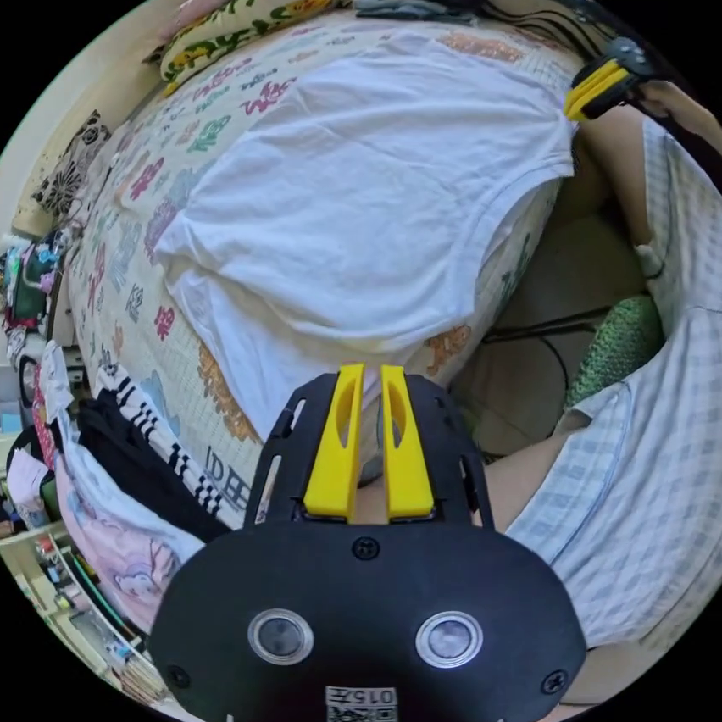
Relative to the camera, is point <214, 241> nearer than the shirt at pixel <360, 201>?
No

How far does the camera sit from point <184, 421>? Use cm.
28.7 cm from the camera.

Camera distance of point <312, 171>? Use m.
That's 0.227 m.

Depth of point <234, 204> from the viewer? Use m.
That's 0.257 m.

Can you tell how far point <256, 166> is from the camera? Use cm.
Maybe 24.8 cm.

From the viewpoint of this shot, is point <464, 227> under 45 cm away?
Yes

